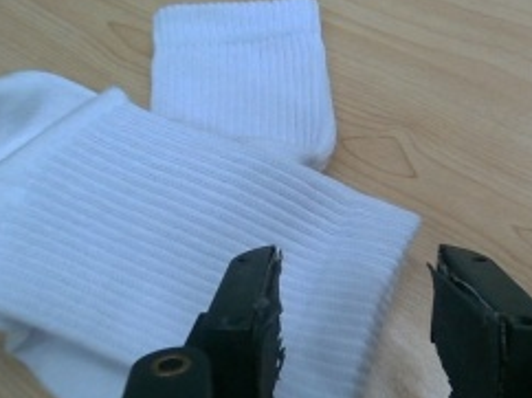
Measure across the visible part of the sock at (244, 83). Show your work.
Real size ≈ 7.0 cm
Opposite edges: (152, 83), (328, 83)
Size in pixels = 328 - 152 = 176 px
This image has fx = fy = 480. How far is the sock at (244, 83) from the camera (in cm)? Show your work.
Distance = focal length * real size / size in pixels = 480 * 7.0 / 176 = 19.1 cm
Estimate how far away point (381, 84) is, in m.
0.190
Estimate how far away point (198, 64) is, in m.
0.191
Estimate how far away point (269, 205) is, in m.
0.158
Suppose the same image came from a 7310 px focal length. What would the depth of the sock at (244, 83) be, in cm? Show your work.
Distance = focal length * real size / size in pixels = 7310 * 7.0 / 176 = 290.7 cm
